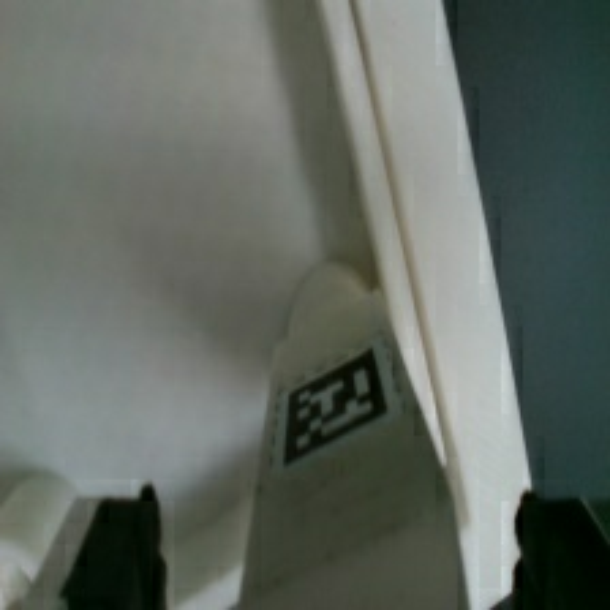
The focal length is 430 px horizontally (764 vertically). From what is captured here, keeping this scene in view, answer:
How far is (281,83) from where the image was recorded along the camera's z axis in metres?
0.143

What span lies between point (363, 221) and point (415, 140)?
0.108 feet

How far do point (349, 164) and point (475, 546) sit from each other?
0.269ft

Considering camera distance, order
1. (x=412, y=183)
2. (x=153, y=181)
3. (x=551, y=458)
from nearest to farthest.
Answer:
(x=412, y=183) → (x=153, y=181) → (x=551, y=458)

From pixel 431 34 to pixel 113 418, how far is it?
0.130 meters

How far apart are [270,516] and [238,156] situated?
0.086m

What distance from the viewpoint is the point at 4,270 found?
0.147m

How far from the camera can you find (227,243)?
0.150 meters

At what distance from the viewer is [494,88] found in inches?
5.79

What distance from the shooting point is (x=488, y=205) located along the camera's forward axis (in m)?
0.153

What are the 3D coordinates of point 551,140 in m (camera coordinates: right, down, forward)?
(0.084, -0.031, 0.150)

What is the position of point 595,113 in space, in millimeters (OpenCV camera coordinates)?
(99, -37, 149)

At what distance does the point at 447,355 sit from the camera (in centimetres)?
13.1

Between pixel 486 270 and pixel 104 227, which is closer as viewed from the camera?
pixel 486 270

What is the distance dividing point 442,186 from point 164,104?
0.090m

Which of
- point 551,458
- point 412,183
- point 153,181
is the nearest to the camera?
point 412,183

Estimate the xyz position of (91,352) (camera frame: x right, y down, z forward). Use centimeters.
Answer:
(-7.8, 1.0, 15.4)

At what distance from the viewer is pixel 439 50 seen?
0.118 m

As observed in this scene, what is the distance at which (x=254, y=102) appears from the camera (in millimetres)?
144

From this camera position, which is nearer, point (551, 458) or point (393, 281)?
point (393, 281)

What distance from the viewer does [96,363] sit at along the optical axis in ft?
0.507

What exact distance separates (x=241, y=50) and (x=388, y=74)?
51mm

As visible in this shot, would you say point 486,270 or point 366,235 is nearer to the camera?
point 486,270
